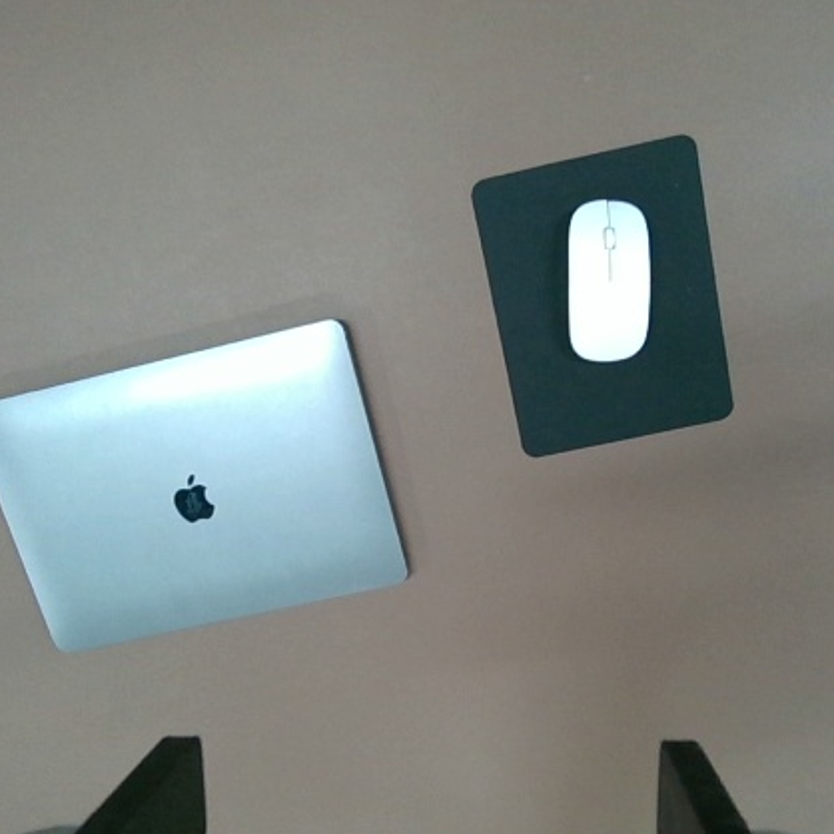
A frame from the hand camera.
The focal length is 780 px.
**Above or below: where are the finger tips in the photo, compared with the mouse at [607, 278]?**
Below.

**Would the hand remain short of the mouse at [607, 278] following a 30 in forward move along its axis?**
No.

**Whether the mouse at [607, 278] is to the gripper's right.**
Yes.

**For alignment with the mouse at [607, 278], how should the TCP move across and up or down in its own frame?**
Right: 3.9 in and up: 6.9 in.

